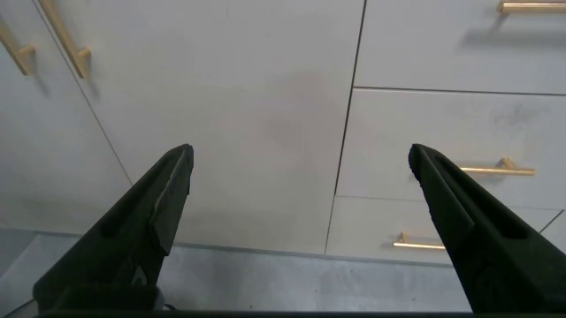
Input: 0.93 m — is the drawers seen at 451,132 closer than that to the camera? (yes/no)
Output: yes
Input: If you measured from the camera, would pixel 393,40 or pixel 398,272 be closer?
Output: pixel 393,40
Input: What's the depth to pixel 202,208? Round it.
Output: 0.56 m
